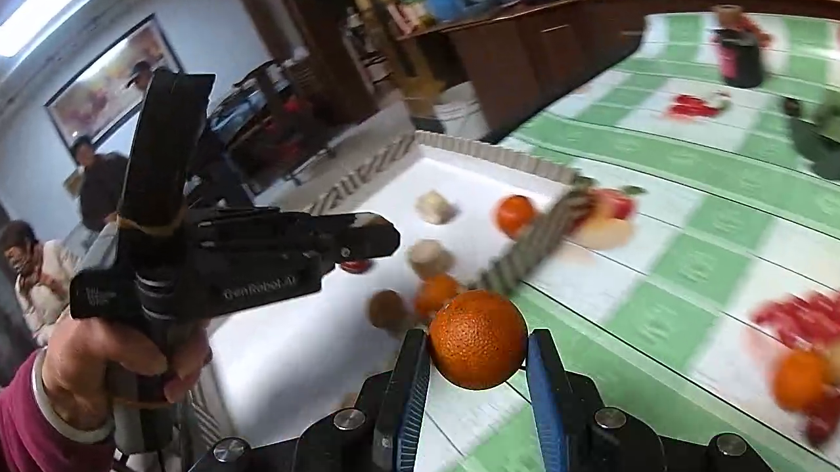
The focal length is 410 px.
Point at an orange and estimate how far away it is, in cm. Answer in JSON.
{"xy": [477, 339], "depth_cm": 11.2}
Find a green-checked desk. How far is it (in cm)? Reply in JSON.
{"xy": [678, 259], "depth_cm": 23.4}
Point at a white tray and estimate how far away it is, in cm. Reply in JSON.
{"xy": [310, 331], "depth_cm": 30.4}
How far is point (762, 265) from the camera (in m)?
0.20
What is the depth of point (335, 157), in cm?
309.6
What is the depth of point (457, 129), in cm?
198.2
